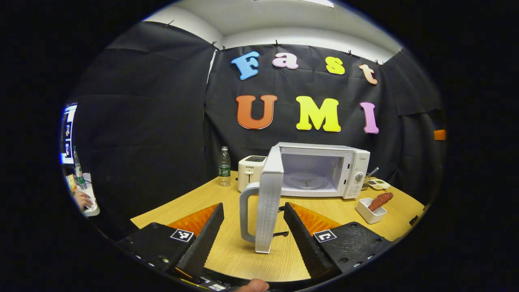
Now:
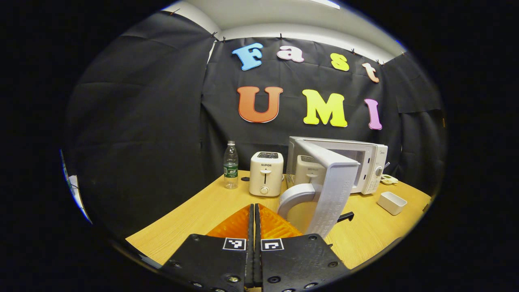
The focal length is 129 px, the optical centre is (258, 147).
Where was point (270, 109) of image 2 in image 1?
[265, 116]
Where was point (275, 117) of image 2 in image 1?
[270, 123]
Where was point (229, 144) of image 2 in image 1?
[223, 149]
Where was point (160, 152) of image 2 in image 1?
[169, 155]
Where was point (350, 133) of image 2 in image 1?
[345, 137]
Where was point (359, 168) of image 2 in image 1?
[338, 173]
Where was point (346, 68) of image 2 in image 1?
[341, 71]
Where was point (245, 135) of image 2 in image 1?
[243, 140]
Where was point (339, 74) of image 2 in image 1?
[335, 78]
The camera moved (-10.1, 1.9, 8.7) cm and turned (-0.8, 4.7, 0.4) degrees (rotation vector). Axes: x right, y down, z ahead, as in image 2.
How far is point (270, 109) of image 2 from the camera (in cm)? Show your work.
In image 1: (265, 116)
Lens distortion: too large to triangulate
Depth: about 79.7 cm
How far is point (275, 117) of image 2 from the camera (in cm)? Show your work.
In image 1: (270, 123)
Lens distortion: too large to triangulate
Depth: about 79.8 cm
